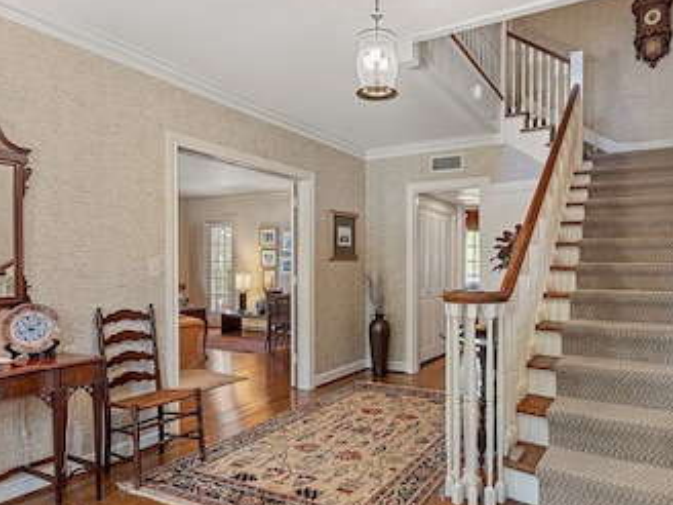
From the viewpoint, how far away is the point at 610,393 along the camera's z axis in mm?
2205

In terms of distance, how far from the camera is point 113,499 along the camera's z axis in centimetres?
266

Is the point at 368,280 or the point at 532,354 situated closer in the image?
the point at 532,354

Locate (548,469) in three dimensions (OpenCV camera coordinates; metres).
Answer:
(0.91, 0.92, 1.92)

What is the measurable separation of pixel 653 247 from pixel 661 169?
1.26 metres

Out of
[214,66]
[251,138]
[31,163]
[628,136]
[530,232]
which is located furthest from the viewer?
[628,136]

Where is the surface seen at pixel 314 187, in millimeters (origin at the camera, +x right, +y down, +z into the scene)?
(-175, -644, 4884)

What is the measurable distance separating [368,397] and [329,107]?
260 centimetres

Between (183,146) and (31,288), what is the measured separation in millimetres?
1392

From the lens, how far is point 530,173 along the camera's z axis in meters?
4.73

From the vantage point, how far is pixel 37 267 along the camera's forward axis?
112 inches

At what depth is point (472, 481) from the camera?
205 cm

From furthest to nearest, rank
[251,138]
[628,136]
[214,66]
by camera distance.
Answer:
[628,136]
[251,138]
[214,66]

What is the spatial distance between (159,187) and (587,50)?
506 centimetres

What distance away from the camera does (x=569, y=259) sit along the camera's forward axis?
125 inches

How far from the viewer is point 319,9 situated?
2.63 m

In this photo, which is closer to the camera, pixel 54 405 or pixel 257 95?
pixel 54 405

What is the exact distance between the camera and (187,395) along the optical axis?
9.97 feet

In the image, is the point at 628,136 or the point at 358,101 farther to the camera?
the point at 628,136

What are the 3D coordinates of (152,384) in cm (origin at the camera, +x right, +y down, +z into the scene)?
(-121, 90, 338)

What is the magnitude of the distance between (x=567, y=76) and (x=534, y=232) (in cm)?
283

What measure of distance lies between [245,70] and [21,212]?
1.66m

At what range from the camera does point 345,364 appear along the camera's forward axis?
529 centimetres
